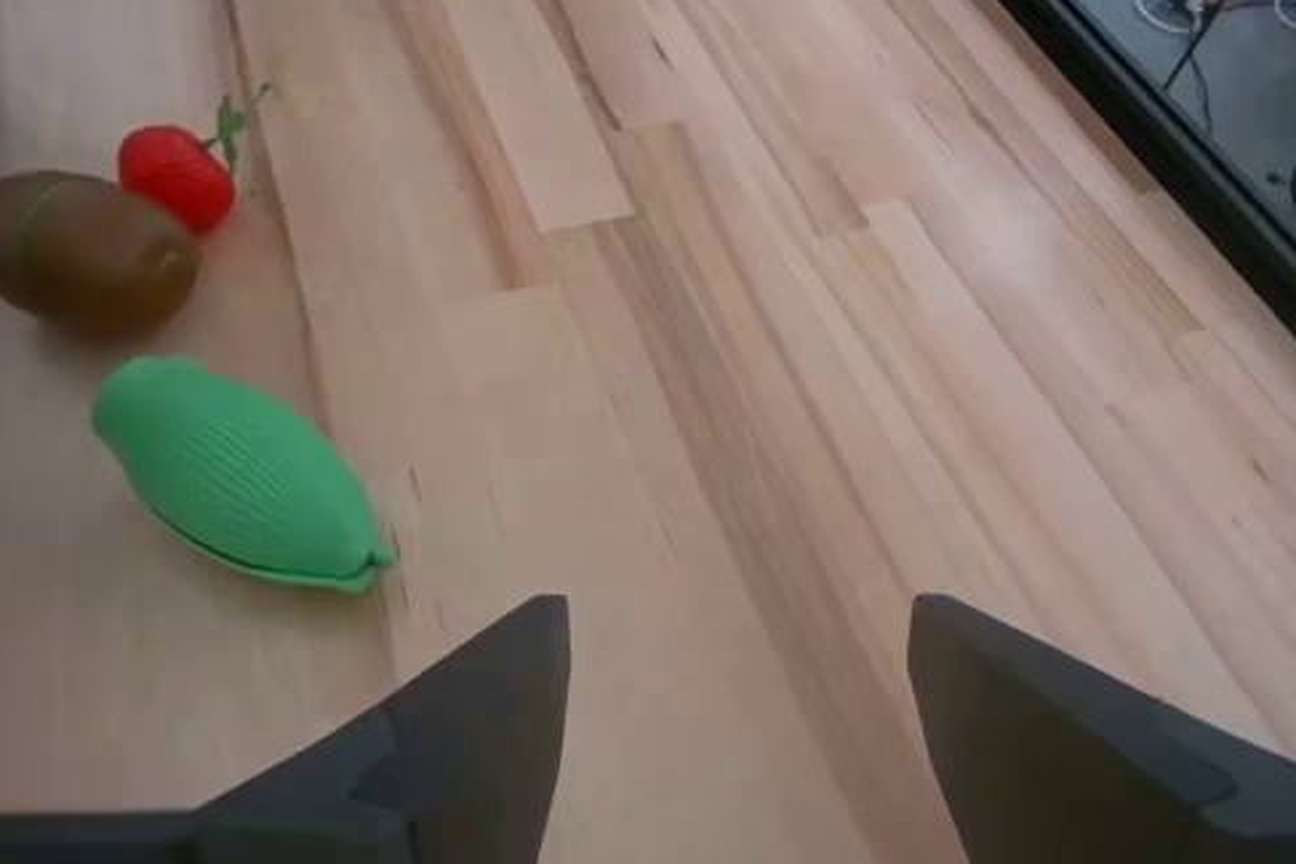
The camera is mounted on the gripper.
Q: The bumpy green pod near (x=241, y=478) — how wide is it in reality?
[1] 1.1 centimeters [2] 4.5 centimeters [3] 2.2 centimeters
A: [2] 4.5 centimeters
